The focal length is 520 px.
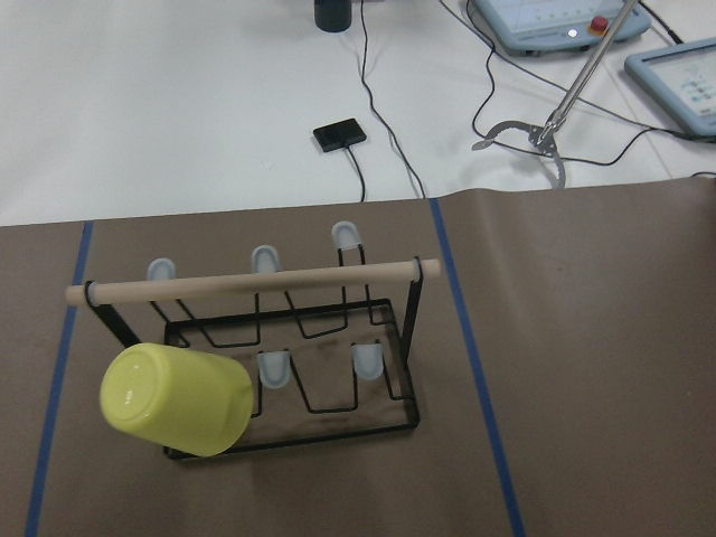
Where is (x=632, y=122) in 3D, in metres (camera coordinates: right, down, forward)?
(0.455, -0.246, 0.858)

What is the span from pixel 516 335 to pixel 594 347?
79 millimetres

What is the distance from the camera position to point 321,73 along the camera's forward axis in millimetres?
913

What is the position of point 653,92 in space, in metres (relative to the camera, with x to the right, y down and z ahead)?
(0.501, -0.302, 0.876)

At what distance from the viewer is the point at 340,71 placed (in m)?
0.916

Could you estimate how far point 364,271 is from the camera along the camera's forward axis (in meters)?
0.358

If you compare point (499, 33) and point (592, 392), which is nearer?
point (592, 392)

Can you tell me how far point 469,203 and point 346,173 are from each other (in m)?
0.235

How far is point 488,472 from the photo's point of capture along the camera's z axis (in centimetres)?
46.0

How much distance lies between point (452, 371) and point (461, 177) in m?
0.373

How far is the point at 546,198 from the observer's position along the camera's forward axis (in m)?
0.629

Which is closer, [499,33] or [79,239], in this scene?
[79,239]

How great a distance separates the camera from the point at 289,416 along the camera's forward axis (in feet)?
1.570

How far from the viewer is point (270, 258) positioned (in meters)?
0.385

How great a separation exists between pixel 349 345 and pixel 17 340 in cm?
33.2

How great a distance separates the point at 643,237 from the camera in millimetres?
600

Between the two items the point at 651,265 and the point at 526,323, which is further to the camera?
the point at 651,265

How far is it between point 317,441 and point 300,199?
389 mm

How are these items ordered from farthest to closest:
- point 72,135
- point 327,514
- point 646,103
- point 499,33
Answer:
point 499,33, point 646,103, point 72,135, point 327,514

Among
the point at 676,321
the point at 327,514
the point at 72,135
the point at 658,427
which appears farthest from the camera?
the point at 72,135

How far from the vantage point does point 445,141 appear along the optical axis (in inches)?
32.59

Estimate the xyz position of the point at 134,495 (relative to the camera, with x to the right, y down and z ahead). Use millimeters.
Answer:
(-191, 193, 445)

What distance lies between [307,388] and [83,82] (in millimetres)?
719
